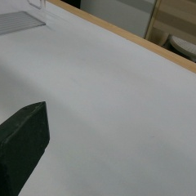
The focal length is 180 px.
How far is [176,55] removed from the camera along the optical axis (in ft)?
1.538

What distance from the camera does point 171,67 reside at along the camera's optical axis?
0.373 metres

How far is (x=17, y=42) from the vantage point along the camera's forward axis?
1.178 ft

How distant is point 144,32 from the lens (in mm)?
1475

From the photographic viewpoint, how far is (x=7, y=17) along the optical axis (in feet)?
1.430

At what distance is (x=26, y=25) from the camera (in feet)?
1.363

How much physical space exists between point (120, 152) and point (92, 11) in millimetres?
1764

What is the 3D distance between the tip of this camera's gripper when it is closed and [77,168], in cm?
11.0

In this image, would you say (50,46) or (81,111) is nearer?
(81,111)

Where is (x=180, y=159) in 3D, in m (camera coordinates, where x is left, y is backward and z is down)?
(-0.102, -0.210, 0.076)

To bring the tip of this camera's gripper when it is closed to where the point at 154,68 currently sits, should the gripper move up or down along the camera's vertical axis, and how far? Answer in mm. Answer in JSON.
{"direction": "up", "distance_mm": 68}

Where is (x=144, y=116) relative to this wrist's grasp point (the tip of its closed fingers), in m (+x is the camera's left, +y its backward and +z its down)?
(-0.051, -0.146, 0.021)

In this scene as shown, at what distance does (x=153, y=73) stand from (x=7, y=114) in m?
0.258

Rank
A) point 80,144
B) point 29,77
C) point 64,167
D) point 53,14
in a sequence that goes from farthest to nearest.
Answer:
point 53,14 > point 29,77 > point 80,144 > point 64,167

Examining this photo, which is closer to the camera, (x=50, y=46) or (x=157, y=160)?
(x=157, y=160)

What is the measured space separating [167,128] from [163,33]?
171.9 cm

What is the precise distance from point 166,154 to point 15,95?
0.712 ft

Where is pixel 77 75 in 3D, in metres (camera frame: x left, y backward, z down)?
(0.035, -0.307, -0.038)

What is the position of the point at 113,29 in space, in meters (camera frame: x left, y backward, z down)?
(-0.047, -0.535, -0.210)

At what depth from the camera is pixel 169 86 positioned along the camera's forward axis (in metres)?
0.319

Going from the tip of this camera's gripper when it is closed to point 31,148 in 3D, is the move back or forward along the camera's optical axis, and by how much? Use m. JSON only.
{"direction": "back", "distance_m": 0.032}

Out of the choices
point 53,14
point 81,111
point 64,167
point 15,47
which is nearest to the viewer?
point 64,167

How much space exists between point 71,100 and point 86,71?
0.258 ft

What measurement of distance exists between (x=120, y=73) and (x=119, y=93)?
0.187 ft

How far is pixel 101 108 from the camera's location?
25.9 cm

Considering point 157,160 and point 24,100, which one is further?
point 24,100

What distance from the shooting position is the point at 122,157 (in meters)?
0.205
